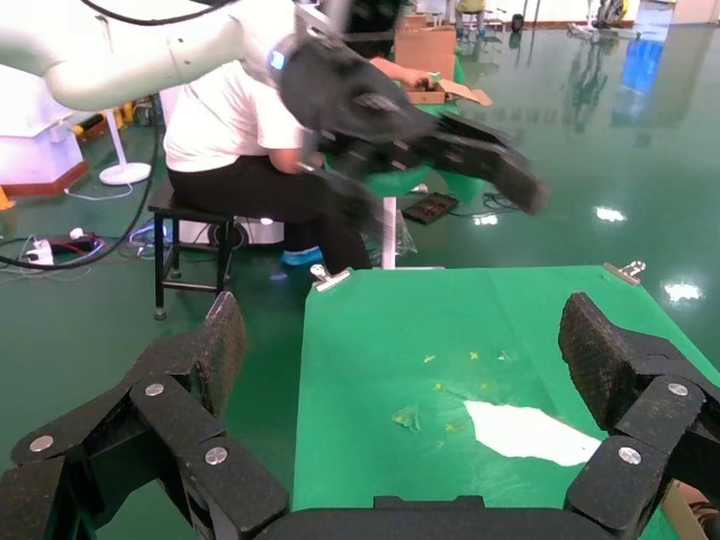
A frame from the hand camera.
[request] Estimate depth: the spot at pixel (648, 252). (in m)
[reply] Approx. 2.295 meters
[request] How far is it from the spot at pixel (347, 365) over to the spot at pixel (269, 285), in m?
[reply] Approx. 1.523 meters
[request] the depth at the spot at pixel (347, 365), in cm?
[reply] Approx. 72.0 centimeters
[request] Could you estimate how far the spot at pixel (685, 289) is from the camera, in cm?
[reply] Approx. 204.2 centimeters
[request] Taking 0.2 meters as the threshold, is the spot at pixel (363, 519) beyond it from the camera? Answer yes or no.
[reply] No
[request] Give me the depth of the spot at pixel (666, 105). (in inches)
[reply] Approx. 157.7 inches
